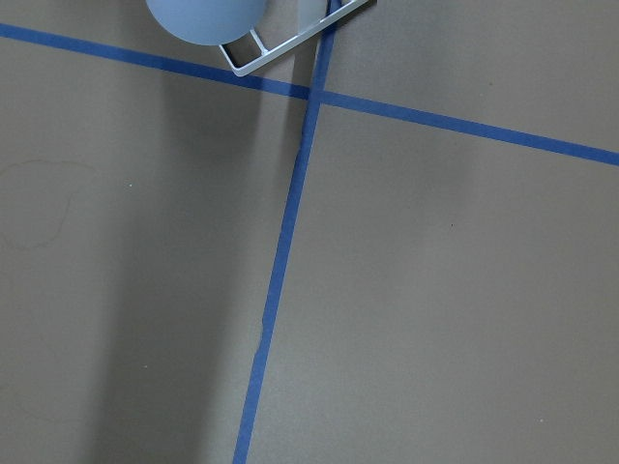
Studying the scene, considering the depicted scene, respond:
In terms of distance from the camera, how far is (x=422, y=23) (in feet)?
1.148

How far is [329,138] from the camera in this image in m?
0.348

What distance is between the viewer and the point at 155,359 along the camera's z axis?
34.5 centimetres

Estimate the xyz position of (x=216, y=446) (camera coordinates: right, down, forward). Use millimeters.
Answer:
(-73, 168, 347)

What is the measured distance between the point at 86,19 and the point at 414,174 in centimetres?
28.1

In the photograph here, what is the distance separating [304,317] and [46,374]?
203 mm

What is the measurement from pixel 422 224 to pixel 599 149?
155 millimetres

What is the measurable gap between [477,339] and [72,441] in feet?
1.068

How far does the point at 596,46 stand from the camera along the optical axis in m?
0.354

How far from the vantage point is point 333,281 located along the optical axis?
0.349 metres

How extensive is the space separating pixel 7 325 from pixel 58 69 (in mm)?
201

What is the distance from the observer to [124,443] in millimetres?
345

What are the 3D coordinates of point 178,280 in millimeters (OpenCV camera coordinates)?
(-102, 39, 345)

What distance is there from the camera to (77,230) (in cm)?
34.3

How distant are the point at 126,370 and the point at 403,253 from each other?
234mm

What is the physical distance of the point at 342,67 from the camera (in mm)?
349

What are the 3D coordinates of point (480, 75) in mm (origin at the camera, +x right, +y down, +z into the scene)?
(134, -122, 351)

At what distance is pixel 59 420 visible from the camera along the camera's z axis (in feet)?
1.126
